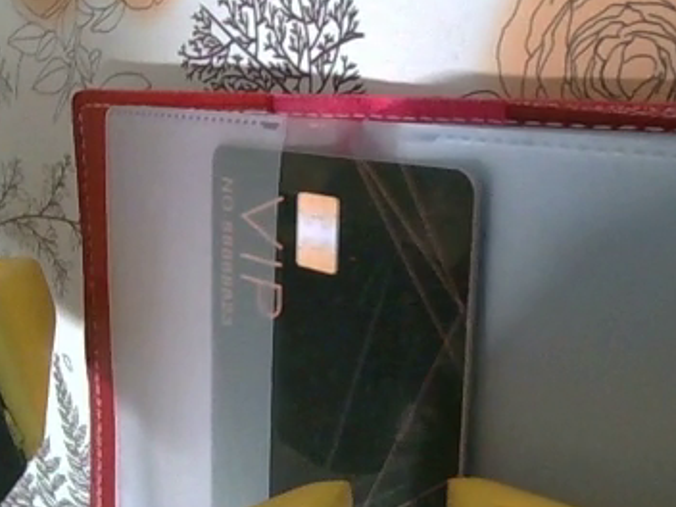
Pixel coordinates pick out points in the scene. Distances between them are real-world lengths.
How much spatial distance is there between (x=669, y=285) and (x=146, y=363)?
106 mm

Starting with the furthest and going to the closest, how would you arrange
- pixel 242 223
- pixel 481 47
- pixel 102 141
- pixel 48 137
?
pixel 48 137 > pixel 102 141 > pixel 242 223 > pixel 481 47

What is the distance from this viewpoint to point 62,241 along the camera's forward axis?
184mm

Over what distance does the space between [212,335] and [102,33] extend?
2.85 inches

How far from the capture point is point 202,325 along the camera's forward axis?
0.138 meters

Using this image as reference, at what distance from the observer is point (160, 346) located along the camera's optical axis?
0.487ft

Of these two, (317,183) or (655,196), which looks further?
(317,183)

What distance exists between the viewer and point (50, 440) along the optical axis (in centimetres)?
20.1

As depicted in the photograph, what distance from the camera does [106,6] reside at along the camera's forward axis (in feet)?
0.524

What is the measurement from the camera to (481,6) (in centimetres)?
9.8

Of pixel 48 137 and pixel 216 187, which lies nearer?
pixel 216 187

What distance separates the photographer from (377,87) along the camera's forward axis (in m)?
0.112

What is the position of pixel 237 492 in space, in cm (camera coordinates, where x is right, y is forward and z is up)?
(-1.8, 13.7, -4.3)

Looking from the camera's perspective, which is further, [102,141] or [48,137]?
[48,137]

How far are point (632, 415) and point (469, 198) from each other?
0.033 m

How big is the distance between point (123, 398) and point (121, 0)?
0.082m

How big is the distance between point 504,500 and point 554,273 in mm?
26

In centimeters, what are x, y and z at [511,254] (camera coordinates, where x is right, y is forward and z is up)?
(2.1, 9.1, 0.0)

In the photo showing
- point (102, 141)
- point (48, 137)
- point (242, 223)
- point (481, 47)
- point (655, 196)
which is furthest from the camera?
point (48, 137)

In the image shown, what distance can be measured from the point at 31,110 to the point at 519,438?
0.148 metres

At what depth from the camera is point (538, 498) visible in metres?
0.081

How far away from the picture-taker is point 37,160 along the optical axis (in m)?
0.188

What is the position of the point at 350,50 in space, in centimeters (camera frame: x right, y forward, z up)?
(0.2, 11.5, 3.1)
